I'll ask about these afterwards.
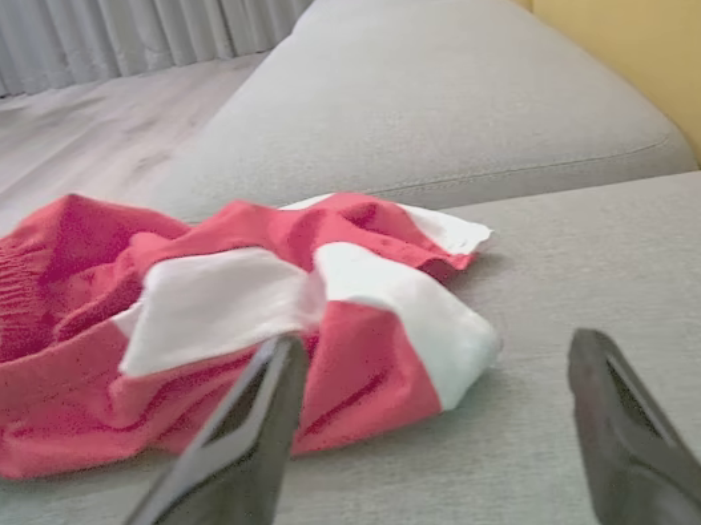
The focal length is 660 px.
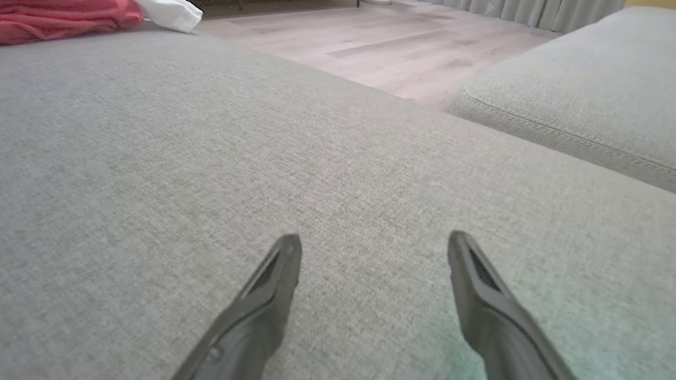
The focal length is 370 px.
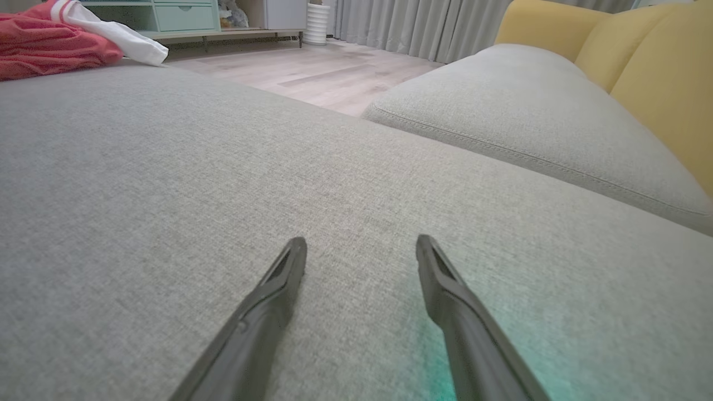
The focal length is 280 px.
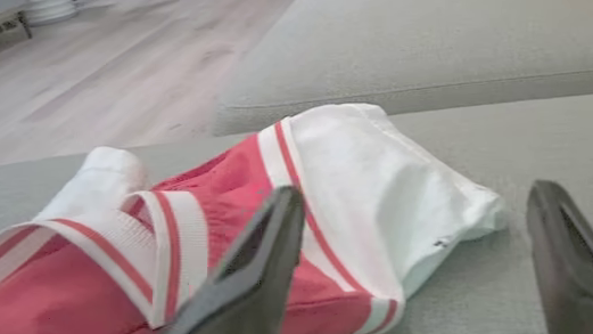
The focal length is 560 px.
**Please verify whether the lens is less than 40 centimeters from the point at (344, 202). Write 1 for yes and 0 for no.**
1

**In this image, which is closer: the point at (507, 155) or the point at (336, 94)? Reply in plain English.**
In the comparison between the point at (507, 155) and the point at (336, 94), the closer to the camera is the point at (507, 155).

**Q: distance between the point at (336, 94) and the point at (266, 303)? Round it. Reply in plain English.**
The distance of the point at (336, 94) from the point at (266, 303) is about 56 centimeters.

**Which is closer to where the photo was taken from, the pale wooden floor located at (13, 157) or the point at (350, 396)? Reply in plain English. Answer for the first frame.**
Comparing the pale wooden floor located at (13, 157) and the point at (350, 396), the smaller distance from the camera belongs to the point at (350, 396).

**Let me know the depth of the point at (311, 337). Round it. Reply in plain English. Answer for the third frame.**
From the look of it, the point at (311, 337) is 9 centimeters from the camera.

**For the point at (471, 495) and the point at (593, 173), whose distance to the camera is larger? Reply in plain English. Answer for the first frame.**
When the point at (471, 495) and the point at (593, 173) are compared by camera distance, the farther is the point at (593, 173).

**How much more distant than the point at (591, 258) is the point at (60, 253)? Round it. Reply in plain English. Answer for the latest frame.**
Relative to the point at (591, 258), the point at (60, 253) is further back by 15 centimeters.

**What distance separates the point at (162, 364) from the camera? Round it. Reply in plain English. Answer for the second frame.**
Measured from the camera, the point at (162, 364) is 9 centimeters away.

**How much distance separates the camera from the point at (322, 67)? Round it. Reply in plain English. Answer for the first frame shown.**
The point at (322, 67) is at a depth of 97 centimeters.

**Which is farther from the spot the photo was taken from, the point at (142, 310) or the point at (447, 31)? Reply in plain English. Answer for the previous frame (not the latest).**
Between the point at (142, 310) and the point at (447, 31), the more distant from the lens is the point at (447, 31).

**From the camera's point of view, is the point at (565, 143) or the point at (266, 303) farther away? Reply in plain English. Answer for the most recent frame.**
Between the point at (565, 143) and the point at (266, 303), the one that lies farther from the camera is the point at (565, 143).

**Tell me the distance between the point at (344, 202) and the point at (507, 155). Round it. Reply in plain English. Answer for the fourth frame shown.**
Measured in 3D, the distance from the point at (344, 202) to the point at (507, 155) is 14 centimeters.

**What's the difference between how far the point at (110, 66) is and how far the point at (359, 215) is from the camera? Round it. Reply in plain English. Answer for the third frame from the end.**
The point at (110, 66) sits deeper in the scene than the point at (359, 215), by 13 centimeters.

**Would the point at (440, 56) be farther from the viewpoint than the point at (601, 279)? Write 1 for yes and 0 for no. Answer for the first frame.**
1

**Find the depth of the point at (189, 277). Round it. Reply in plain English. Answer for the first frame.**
The estimated depth of the point at (189, 277) from the camera is 23 centimeters.

